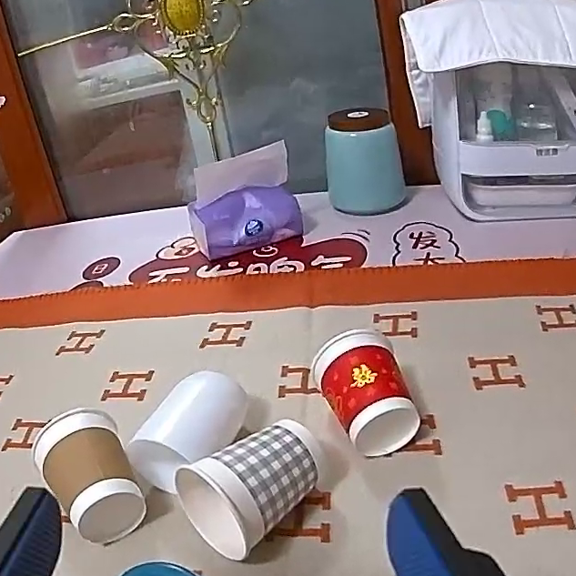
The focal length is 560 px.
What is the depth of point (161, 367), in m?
0.551
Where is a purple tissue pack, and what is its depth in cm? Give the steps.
Position in the image: (255, 216)
Endpoints: (193, 233), (297, 203)
Size in the image = sqrt((297 - 193)**2 + (233 - 203)**2) = 108 px
Actual size ~ 14.1 cm
Depth = focal length * actual size / size in the image = 560 * 14.1 / 108 = 73.1 cm
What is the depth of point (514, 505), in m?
0.336
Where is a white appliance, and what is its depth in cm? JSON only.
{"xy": [512, 76], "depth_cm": 56.6}
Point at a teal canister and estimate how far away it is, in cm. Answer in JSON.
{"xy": [360, 146], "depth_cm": 69.1}
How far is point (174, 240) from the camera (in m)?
0.802
